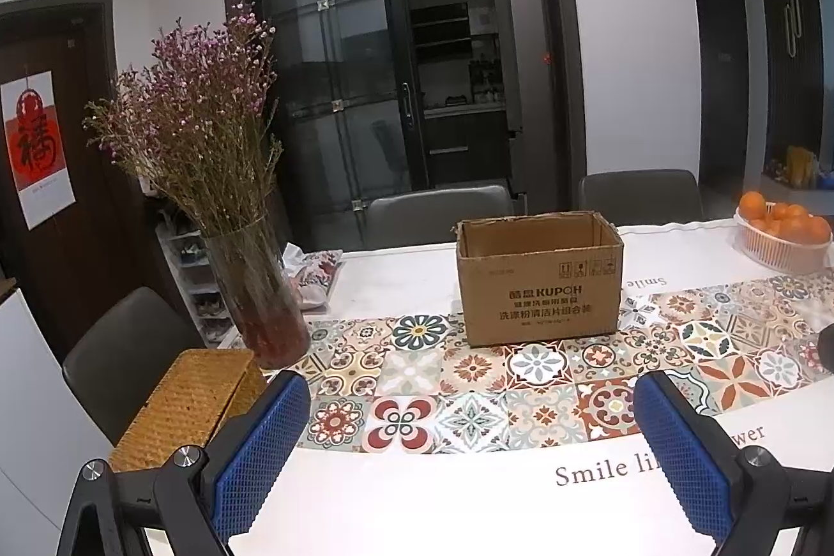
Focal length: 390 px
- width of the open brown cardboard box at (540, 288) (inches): 9.0
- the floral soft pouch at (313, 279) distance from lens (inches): 29.4
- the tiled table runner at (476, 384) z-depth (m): 0.522
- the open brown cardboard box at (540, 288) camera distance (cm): 53.6
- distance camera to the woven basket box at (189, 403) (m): 0.385
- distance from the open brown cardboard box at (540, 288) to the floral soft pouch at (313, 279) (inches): 18.3
